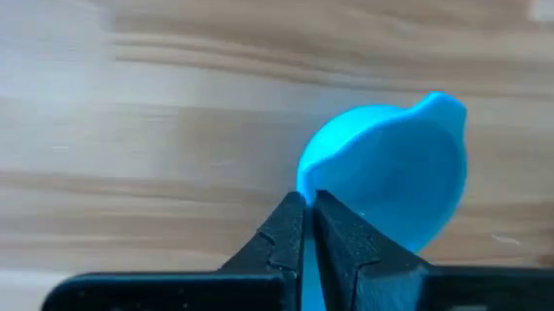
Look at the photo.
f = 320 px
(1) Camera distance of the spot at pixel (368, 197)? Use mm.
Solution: 125
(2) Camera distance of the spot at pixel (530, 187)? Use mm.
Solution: 146
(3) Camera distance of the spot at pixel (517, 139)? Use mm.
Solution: 139
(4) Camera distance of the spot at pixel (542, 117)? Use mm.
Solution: 136
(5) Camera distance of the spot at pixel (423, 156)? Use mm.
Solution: 122
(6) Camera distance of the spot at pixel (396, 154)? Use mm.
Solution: 120
